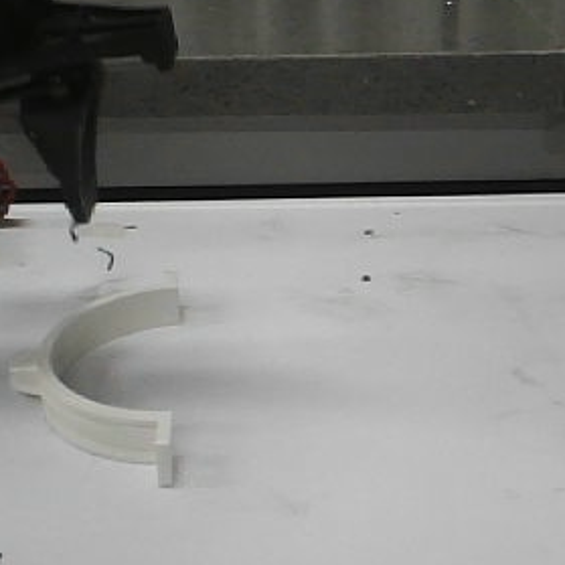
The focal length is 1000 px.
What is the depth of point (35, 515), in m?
0.368
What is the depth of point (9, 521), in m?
0.366
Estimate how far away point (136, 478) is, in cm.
38.8
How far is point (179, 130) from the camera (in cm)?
65.0
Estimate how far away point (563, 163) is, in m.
0.660
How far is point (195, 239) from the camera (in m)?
0.604
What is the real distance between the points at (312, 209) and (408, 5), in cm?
68.2
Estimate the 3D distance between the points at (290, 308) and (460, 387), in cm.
11.4
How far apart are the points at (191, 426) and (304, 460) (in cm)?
5.4
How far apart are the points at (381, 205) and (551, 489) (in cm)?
30.2
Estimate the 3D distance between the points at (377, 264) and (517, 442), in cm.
18.5
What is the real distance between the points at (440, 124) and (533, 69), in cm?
6.9
